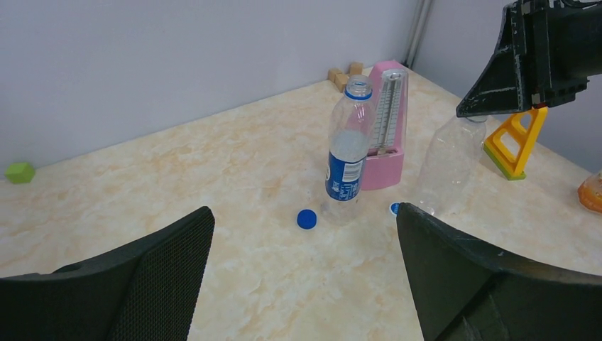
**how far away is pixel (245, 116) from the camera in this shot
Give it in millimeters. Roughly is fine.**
665

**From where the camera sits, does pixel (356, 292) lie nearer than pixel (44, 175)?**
yes

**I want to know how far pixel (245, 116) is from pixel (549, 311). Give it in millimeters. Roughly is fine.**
649

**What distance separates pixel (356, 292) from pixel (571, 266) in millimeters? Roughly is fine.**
324

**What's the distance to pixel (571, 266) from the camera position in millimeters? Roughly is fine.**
441

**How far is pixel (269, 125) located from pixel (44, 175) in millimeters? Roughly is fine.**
408

